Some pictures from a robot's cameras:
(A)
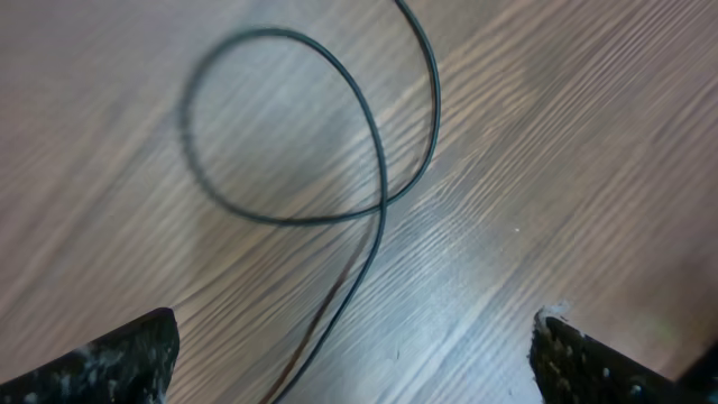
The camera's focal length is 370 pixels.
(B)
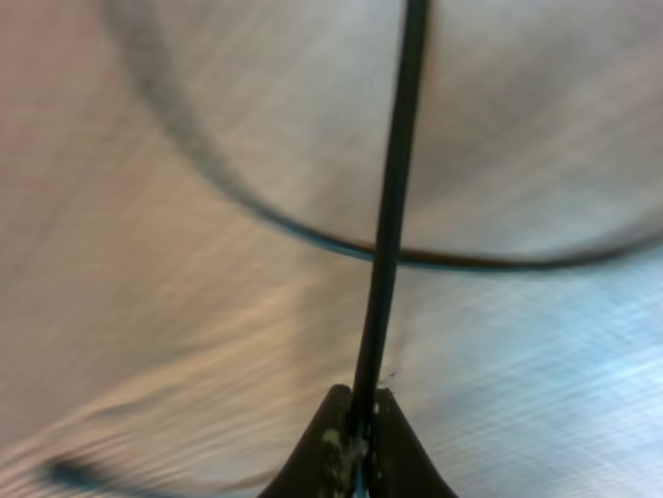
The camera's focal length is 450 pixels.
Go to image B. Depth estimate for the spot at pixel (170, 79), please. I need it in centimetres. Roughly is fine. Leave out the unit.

16

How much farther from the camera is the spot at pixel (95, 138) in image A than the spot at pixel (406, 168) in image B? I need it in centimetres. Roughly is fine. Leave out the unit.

9

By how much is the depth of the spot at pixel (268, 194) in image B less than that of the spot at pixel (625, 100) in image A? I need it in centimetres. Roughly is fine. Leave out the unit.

13

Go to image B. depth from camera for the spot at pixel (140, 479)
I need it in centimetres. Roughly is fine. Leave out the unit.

25

